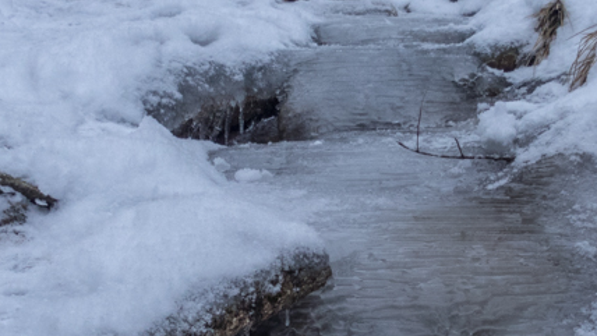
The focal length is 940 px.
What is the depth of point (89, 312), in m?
1.674
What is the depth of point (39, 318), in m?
1.653
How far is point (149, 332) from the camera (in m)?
1.680
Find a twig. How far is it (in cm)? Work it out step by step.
Position in the image: (455, 158)
Endpoints: (395, 142), (512, 161)
Apparent size = sqrt((512 - 395)**2 + (161 - 142)**2) = 119 px
Real size ~ 33.4 cm
Depth = focal length * real size / apparent size = 940 * 33.4 / 119 = 263.8 cm
